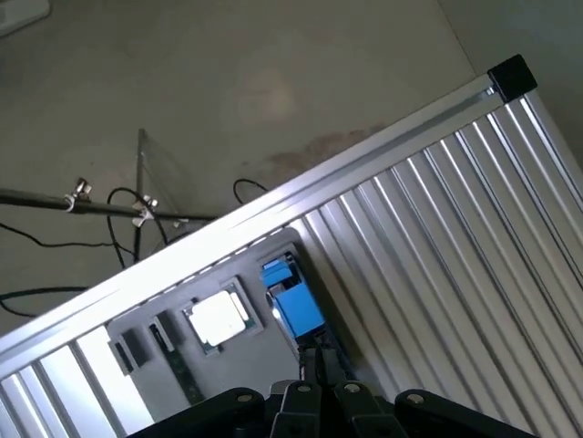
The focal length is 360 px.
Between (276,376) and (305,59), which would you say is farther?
(305,59)

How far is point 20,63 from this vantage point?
1209 millimetres

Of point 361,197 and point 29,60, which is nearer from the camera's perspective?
point 361,197

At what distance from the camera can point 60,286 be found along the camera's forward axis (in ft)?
3.844

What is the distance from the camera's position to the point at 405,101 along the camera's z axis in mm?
1228

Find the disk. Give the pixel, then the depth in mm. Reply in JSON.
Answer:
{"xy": [292, 300], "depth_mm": 198}

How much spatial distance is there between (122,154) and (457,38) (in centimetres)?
121.6

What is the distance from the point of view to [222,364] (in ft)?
1.128

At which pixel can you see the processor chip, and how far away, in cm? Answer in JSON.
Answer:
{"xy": [219, 316], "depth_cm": 33.1}

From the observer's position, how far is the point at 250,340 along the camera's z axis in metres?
0.345

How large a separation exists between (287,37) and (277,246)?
1.105 m

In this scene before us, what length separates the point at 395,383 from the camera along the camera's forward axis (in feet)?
1.175

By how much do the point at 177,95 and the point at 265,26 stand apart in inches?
15.25

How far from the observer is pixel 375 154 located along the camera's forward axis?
14.36 inches

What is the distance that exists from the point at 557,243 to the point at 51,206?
616 mm

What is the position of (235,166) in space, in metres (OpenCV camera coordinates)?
(-0.184, -0.189, 1.196)

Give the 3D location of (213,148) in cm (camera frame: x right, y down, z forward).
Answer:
(-25.8, -25.0, 119.6)

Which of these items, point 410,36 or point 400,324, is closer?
point 400,324

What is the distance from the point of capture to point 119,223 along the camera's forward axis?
3.865 feet
